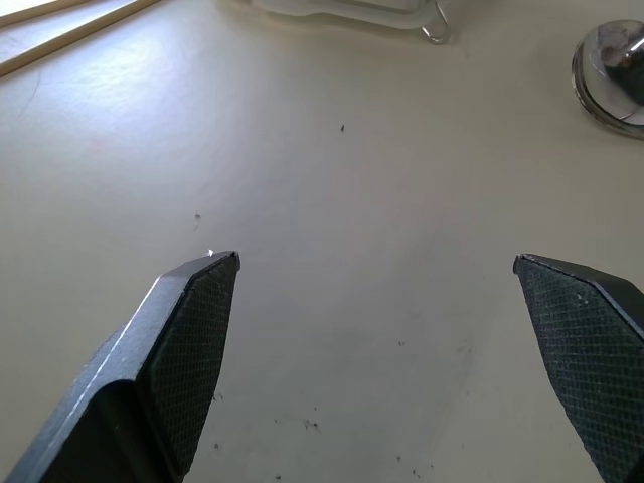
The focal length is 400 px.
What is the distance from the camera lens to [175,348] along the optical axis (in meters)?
0.066

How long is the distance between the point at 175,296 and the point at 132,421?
0.022 m

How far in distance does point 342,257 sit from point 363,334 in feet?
0.101

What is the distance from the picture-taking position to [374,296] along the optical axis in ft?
0.448

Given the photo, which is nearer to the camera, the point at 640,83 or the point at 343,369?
the point at 343,369

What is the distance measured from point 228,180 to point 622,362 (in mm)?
149

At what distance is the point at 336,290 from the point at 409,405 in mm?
44

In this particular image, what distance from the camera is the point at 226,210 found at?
166mm

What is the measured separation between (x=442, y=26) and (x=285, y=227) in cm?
15.5

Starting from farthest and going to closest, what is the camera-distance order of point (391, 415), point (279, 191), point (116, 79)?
point (116, 79)
point (279, 191)
point (391, 415)

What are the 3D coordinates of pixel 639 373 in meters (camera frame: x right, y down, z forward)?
(0.052, 0.022, 0.063)

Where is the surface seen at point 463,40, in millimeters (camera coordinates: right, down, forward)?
(79, -108, 211)

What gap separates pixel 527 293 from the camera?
9.9 centimetres

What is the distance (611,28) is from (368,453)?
0.730 ft

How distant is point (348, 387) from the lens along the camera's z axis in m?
0.121

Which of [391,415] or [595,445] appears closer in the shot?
[595,445]

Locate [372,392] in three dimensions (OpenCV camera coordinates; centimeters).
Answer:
(1.7, 4.7, 12.0)

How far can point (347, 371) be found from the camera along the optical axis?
0.406 feet

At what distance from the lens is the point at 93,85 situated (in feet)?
0.742

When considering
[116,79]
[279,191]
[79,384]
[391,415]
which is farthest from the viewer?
[116,79]

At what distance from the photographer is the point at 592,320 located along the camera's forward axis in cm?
7.4

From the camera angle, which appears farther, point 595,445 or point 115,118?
point 115,118

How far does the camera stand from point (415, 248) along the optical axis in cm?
14.5
